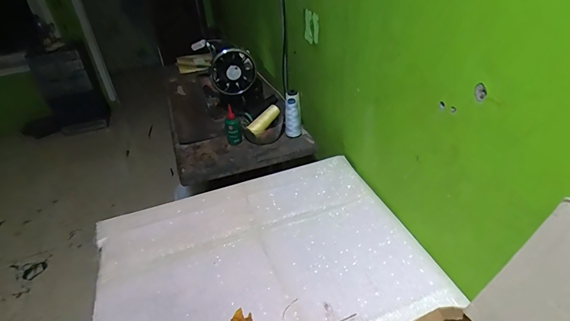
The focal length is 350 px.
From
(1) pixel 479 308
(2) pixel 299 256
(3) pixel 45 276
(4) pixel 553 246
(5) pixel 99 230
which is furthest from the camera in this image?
(3) pixel 45 276

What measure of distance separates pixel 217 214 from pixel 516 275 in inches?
22.45

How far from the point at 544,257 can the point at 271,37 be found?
1162 millimetres

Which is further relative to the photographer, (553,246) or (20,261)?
(20,261)

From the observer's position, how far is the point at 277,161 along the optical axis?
0.962 metres

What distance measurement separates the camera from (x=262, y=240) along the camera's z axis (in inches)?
28.55

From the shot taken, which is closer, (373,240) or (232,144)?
(373,240)

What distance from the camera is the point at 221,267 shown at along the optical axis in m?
0.676

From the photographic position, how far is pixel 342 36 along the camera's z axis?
781mm

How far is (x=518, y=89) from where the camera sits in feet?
1.356

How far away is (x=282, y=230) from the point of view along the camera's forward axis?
2.421 feet

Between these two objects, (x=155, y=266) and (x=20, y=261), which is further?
(x=20, y=261)

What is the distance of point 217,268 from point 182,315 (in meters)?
0.104

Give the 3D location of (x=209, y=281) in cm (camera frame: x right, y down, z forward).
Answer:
(-14.0, 22.6, 65.2)

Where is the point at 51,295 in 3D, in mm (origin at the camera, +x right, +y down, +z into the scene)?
(-1005, 581, 1502)

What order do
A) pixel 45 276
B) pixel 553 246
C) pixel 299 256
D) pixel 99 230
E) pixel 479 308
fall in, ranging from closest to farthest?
pixel 553 246, pixel 479 308, pixel 299 256, pixel 99 230, pixel 45 276

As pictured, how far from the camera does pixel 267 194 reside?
2.674 ft

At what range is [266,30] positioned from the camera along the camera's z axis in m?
1.295

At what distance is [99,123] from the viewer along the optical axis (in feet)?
8.213

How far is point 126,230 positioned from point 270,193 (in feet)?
1.074

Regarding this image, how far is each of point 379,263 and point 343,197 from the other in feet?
0.601

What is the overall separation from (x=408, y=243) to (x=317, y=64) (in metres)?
0.529

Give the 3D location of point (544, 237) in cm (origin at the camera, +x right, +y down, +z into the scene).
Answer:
(29.1, 8.7, 39.2)
